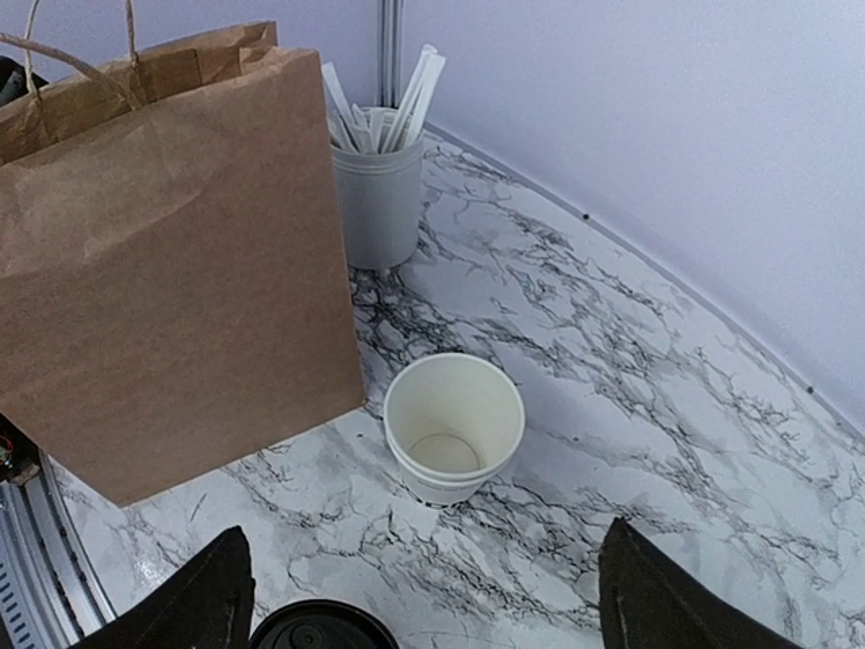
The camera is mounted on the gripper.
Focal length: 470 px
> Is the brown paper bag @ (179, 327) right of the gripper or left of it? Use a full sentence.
In the photo, the brown paper bag @ (179, 327) is found to the left of the gripper.
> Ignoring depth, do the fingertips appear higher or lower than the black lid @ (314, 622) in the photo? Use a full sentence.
In the photo, the fingertips appear higher than the black lid @ (314, 622).
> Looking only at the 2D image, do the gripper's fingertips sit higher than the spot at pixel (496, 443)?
No.
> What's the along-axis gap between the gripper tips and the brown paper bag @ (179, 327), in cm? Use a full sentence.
The axial distance from the jaws to the brown paper bag @ (179, 327) is 16.3 cm.
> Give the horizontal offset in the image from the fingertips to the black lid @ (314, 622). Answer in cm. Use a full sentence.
The off-center distance of the black lid @ (314, 622) from the gripper centerline is 5.8 cm to the left.
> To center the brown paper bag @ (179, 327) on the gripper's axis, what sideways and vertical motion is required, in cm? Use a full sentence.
Move the gripper 14.3 cm to the left and 2.6 cm down.
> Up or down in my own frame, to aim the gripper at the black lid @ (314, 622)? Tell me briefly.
Move down.
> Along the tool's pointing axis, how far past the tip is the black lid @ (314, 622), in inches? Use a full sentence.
The approach-axis offset between the TCP and the black lid @ (314, 622) is 2.2 in.
